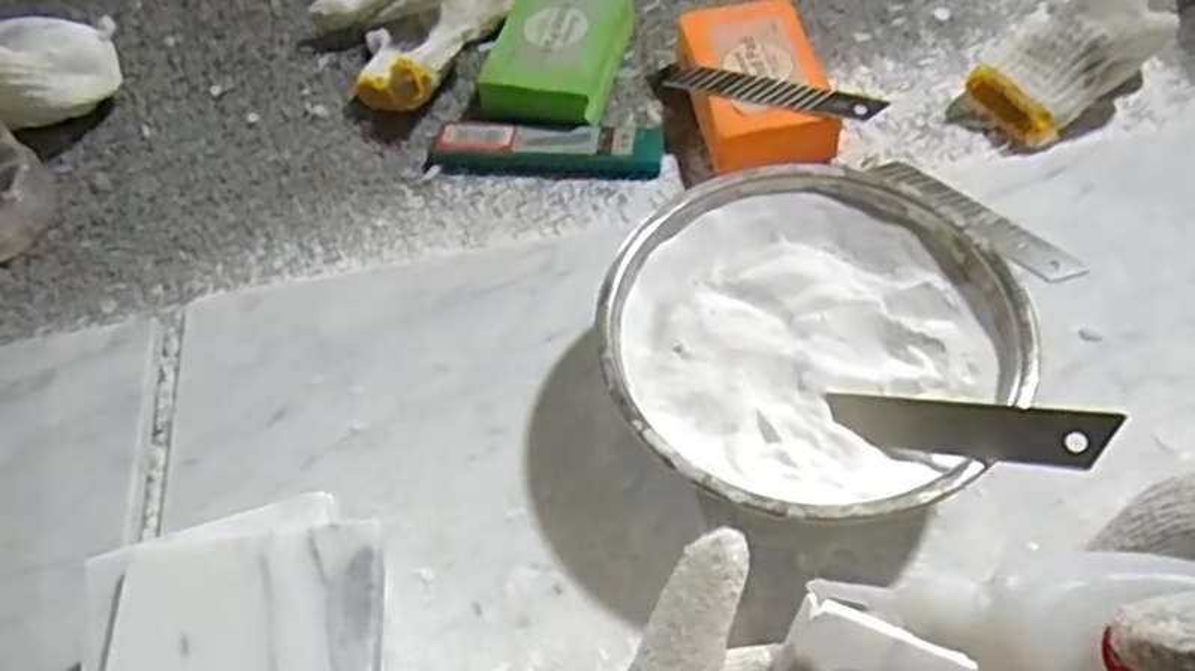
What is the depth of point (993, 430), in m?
0.289
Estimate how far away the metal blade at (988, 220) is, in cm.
41.0
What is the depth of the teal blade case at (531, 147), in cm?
45.4
